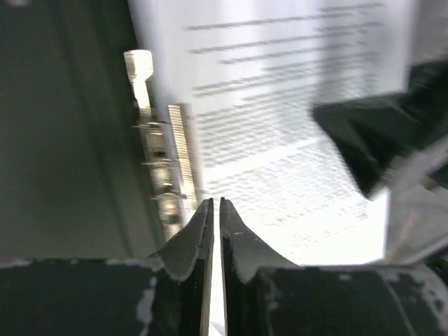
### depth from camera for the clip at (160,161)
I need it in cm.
19.8 cm

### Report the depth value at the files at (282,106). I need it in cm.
22.6 cm

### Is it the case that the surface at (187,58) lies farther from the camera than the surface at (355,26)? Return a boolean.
false

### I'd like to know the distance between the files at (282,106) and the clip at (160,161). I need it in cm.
9.9 cm

